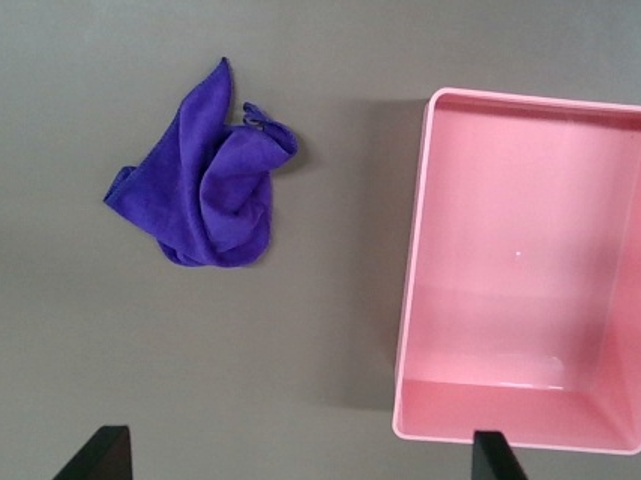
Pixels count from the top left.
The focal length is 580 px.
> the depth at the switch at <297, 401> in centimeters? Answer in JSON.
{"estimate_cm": null}
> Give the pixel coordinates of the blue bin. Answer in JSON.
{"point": null}
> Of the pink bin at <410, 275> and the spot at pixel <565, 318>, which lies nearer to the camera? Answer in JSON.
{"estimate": "pink bin at <410, 275>"}
